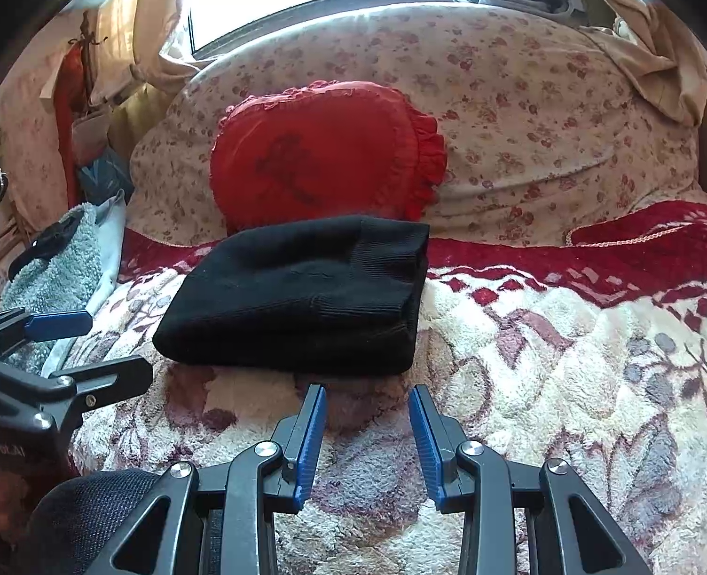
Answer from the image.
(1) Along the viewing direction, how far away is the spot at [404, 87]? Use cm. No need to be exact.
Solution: 46 centimetres
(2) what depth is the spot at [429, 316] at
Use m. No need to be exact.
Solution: 0.21 metres
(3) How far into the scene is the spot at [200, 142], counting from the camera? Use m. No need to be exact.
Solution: 0.64 metres
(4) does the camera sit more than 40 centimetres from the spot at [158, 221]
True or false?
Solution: true
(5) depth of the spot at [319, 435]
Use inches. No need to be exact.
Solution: 4 inches
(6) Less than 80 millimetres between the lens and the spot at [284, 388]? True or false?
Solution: false
